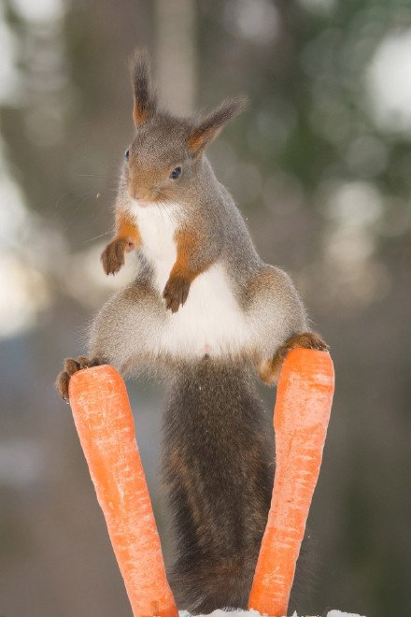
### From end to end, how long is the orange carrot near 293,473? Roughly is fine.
That's around 18 cm.

